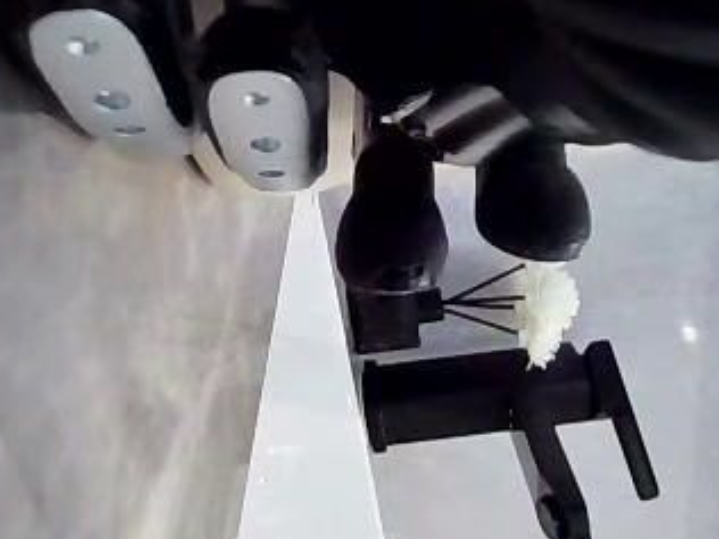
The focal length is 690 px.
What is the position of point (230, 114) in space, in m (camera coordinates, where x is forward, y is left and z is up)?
(0.090, 0.017, 0.021)

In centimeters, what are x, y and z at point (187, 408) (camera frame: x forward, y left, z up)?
(12.9, 3.1, -2.5)

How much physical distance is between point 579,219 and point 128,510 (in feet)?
0.268

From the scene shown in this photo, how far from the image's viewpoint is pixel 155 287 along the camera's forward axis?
0.114m

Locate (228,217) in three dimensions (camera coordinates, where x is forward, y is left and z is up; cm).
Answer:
(15.0, 2.9, 1.2)

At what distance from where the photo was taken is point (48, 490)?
8.7 cm

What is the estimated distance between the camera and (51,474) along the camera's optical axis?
0.087 meters

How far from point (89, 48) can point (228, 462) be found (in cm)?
9.7

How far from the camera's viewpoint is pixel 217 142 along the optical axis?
0.099m

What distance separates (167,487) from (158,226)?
4.3cm

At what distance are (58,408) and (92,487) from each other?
1.5 cm

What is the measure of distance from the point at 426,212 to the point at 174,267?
45mm

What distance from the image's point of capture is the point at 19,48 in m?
0.078

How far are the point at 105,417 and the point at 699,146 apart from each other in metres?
0.083

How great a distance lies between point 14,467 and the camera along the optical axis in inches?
3.15

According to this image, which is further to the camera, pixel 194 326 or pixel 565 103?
pixel 194 326

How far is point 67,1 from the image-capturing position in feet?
0.227

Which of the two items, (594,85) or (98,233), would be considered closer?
(594,85)

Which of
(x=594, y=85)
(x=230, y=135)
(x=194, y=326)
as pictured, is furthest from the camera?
(x=194, y=326)

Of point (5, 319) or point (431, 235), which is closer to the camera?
point (5, 319)

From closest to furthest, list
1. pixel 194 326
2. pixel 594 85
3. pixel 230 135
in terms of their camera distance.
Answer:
pixel 594 85 → pixel 230 135 → pixel 194 326

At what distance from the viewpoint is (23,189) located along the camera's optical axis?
0.263 feet

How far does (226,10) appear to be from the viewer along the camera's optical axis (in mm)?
86
